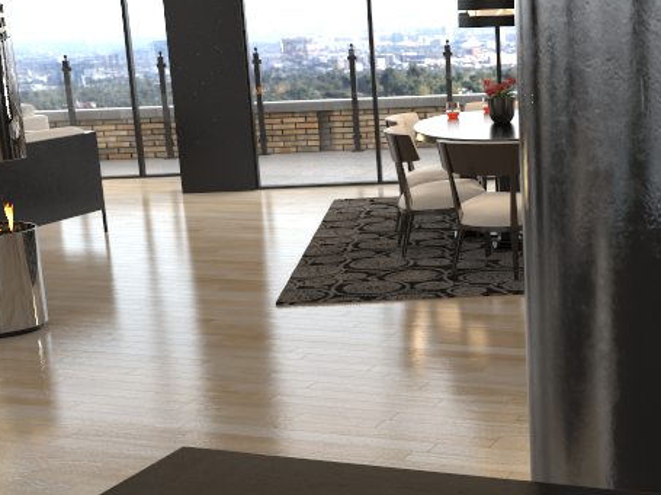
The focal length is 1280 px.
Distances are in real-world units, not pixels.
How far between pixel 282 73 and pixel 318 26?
517 mm

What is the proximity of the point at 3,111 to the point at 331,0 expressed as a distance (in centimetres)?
520

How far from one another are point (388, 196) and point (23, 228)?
4.31 meters

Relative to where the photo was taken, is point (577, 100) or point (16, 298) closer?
point (577, 100)

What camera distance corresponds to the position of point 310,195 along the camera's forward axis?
11.2m

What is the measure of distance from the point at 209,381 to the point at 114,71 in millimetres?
7649

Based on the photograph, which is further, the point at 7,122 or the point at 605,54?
the point at 7,122

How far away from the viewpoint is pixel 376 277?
24.8 feet

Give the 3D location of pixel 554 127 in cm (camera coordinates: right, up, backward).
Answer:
(40, 22, -230)

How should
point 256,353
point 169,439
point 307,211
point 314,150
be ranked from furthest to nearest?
point 314,150
point 307,211
point 256,353
point 169,439

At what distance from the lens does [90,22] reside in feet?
42.1

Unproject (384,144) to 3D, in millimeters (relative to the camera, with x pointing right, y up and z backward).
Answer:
(486, 914, -11540)

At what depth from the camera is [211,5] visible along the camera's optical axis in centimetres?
1137

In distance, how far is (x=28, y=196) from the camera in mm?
9128

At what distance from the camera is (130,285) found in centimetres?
790

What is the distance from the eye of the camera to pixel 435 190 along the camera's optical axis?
316 inches

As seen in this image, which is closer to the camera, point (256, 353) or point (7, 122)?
point (256, 353)

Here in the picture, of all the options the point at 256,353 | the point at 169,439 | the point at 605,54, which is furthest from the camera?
the point at 256,353

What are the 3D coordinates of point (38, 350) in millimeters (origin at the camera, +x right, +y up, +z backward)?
(-1418, -512, -6487)

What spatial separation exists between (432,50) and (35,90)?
4.07 meters

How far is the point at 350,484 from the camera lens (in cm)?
143

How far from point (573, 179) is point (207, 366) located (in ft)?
12.7

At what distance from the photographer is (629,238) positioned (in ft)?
7.37
